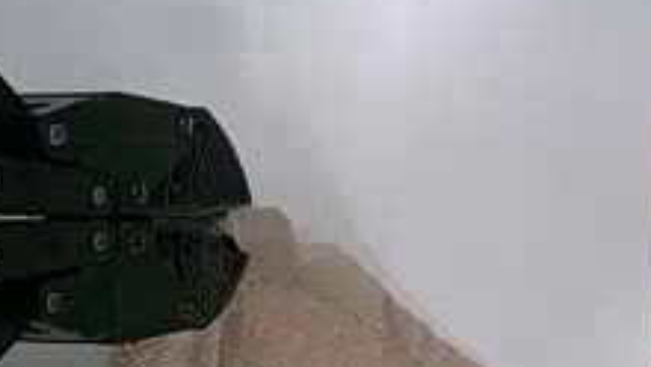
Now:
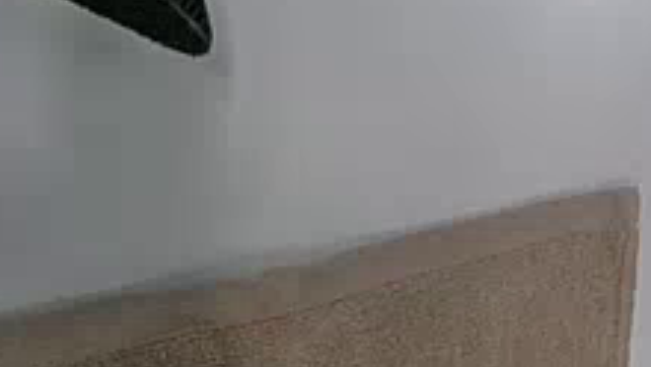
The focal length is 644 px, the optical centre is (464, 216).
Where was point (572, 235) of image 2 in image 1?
[239, 353]
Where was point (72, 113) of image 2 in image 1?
out of view
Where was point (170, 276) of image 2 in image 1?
out of view
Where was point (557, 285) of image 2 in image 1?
out of view
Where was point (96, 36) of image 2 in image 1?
out of view
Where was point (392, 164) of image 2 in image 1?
out of view
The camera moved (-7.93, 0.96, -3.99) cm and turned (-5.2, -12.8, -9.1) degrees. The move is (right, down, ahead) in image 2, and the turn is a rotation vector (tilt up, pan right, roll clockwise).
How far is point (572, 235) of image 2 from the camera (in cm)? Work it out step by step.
In image 1: (239, 353)
Lens distortion: small
Without the rotation = (239, 353) rotated by (5.2, 12.8, 9.1) degrees = (380, 264)
Parallax in x = 380 - 572 = -192 px
Pixels from centre = 380 - 464 = -84 px
Depth = (focal length * move right - pixels from centre * move ahead) / parallax = (644 * (-7.93) - (-84) * (-3.99)) / (-192) = (-5106.92 - 335.16) / (-192) = -5442.08 / (-192) = 28.3 cm
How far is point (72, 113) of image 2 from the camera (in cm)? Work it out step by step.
In image 1: out of view, so can't triangulate
Depth by eye ≈ 17.9 cm
